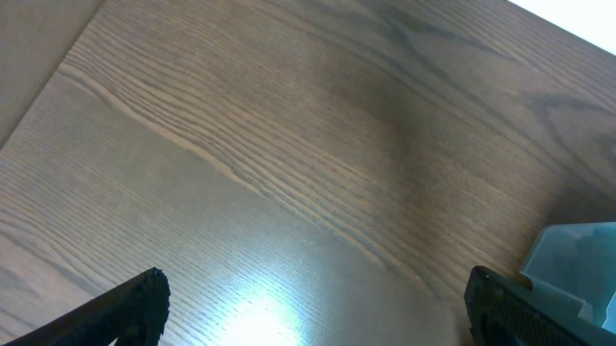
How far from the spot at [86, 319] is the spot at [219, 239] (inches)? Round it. 12 inches
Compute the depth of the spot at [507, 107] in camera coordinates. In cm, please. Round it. 36 centimeters
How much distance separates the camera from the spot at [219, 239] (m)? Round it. 0.35 meters
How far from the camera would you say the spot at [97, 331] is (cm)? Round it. 7 centimeters
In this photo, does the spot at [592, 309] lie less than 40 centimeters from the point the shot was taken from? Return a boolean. True
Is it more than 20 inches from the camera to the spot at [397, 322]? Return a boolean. False
